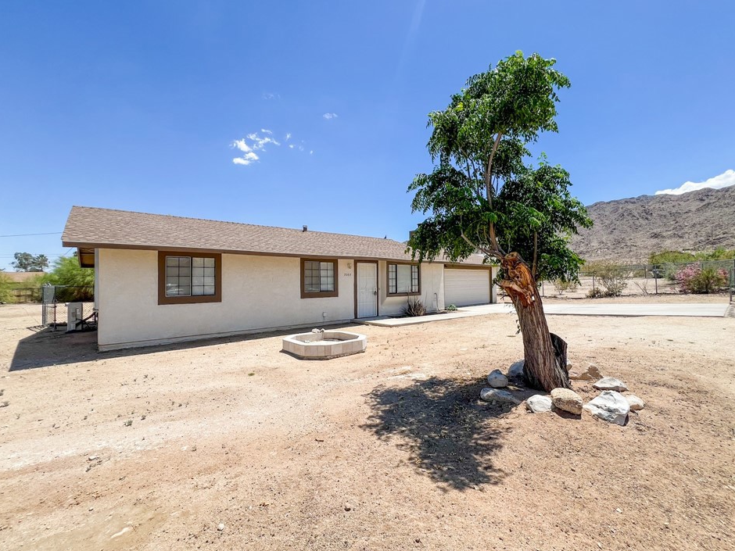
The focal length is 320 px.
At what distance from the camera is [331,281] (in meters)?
13.0

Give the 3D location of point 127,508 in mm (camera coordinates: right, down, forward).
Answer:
(-1949, 1891, 2663)

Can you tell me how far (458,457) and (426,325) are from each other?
29.7ft

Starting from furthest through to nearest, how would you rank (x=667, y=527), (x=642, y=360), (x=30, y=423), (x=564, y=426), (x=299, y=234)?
(x=299, y=234), (x=642, y=360), (x=30, y=423), (x=564, y=426), (x=667, y=527)

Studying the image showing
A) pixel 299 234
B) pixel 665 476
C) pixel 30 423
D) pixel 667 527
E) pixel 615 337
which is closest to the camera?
pixel 667 527

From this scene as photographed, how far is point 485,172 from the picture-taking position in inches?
197

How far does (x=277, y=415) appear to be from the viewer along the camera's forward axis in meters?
4.46

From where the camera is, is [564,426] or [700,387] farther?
[700,387]

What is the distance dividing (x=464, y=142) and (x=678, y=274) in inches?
1037

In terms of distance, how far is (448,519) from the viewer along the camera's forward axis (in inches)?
93.8

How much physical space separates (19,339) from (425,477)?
47.0 feet

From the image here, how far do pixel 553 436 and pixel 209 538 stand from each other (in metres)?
3.38

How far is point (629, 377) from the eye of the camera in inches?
200

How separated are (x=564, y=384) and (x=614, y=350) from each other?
3.11 metres

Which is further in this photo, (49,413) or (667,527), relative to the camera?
(49,413)

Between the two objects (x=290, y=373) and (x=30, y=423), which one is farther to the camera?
(x=290, y=373)

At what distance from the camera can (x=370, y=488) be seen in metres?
2.76

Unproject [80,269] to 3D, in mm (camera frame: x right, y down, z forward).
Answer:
(-18011, -400, 20671)

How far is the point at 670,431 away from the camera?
3.60m

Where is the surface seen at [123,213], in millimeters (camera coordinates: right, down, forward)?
(-7970, -2028, 10736)

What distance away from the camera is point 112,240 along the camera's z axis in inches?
323

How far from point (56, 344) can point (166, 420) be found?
8614 mm

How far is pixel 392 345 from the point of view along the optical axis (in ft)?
28.6
